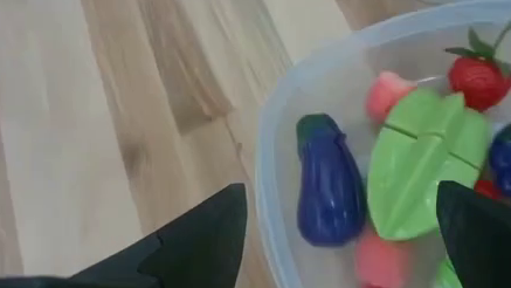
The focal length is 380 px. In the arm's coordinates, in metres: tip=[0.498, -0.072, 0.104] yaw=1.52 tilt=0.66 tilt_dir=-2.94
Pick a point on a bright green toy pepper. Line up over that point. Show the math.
Bright green toy pepper: at (434, 136)
Spot straight below the gripper: (359, 214)
Gap right in the image ≈ 0.035 m
Gap up in the image ≈ 0.034 m
Image right, in the arm's axes = (cos(yaw), sin(yaw)) = (cos(1.52), sin(1.52)) = (0.051, 0.999)
Image up, in the arm's axes = (-sin(yaw), cos(yaw)) = (-0.999, 0.051)
Move = gap right × image right + gap up × image up = 0.035 × (0.051, 0.999) + 0.034 × (-0.999, 0.051) = (-0.032, 0.037) m
New position = tip + move = (0.498, -0.072) + (-0.032, 0.037) = (0.466, -0.035) m
Length of the move = √((-0.032)² + 0.037²) = 0.049 m
Already lined up (within 0.02 m)? 0.049 ≥ 0.02, so no
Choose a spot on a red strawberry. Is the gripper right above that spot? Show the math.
Red strawberry: at (481, 76)
Spot straight below the gripper: (359, 214)
Gap right in the image ≈ 0.063 m
Gap up in the image ≈ 0.066 m
Image right, in the arm's axes = (cos(yaw), sin(yaw)) = (cos(1.52), sin(1.52)) = (0.051, 0.999)
Image up, in the arm's axes = (-sin(yaw), cos(yaw)) = (-0.999, 0.051)
Move = gap right × image right + gap up × image up = 0.063 × (0.051, 0.999) + 0.066 × (-0.999, 0.051) = (-0.063, 0.066) m
New position = tip + move = (0.498, -0.072) + (-0.063, 0.066) = (0.435, -0.006) m
Length of the move = √((-0.063)² + 0.066²) = 0.091 m
Lined up (within 0.02 m)? 0.091 ≥ 0.02, so no
